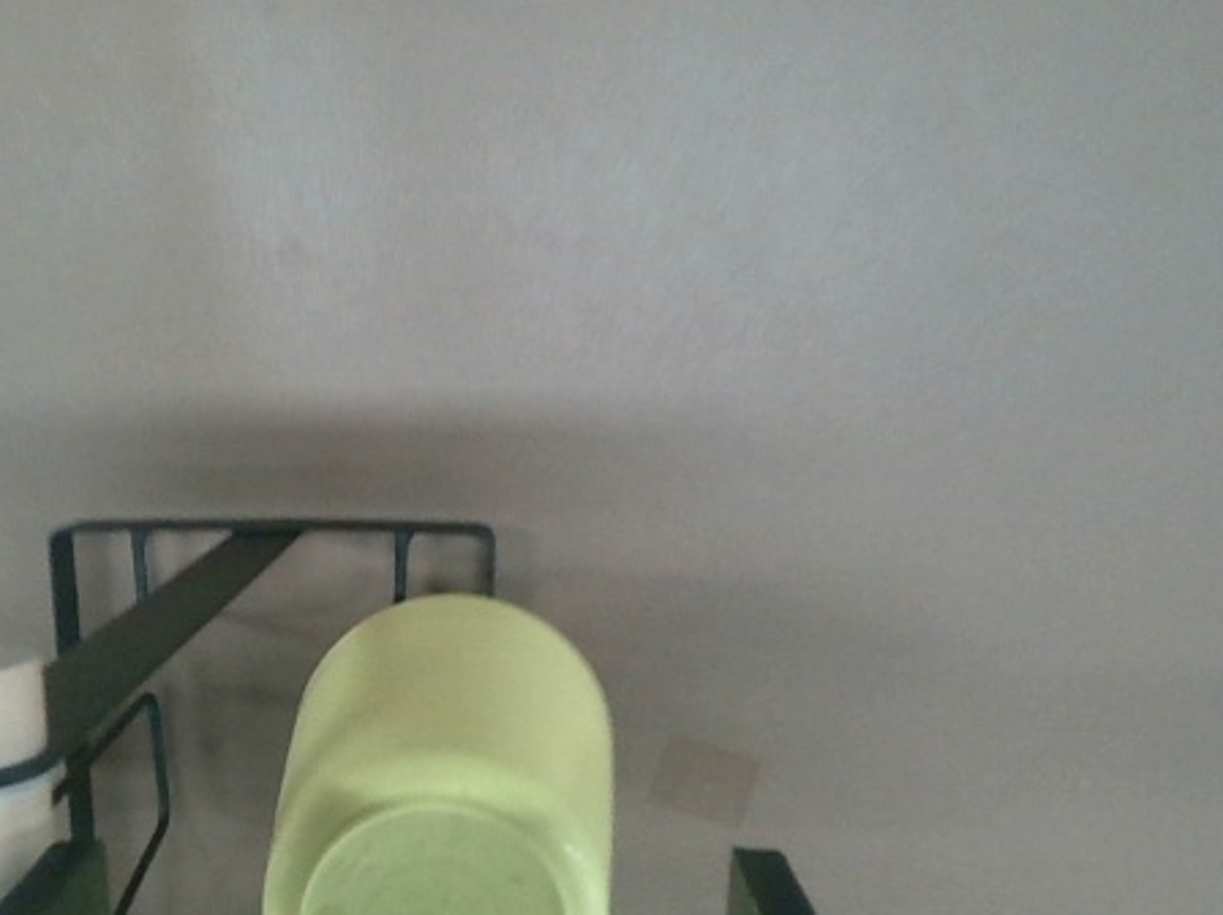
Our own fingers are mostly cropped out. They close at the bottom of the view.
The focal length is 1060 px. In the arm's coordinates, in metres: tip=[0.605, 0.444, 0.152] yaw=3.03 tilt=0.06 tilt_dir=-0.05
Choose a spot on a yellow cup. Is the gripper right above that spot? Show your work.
Yellow cup: at (439, 834)
Where the gripper would land: (430, 872)
Offset right in the image ≈ 0.002 m
Offset up in the image ≈ 0.007 m
Image right, in the arm's axes = (cos(yaw), sin(yaw)) = (cos(3.03), sin(3.03)) = (-0.994, 0.111)
Image up, in the arm's axes = (-sin(yaw), cos(yaw)) = (-0.111, -0.994)
Move = offset right × image right + offset up × image up = 0.002 × (-0.994, 0.111) + 0.007 × (-0.111, -0.994) = (-0.003, -0.007) m
Target = tip + move = (0.605, 0.444) + (-0.003, -0.007) = (0.602, 0.437) m
Distance to move = √((-0.003)² + (-0.007)²) = 0.008 m
Lined up (within 0.02 m)? 0.008 < 0.02, so yes
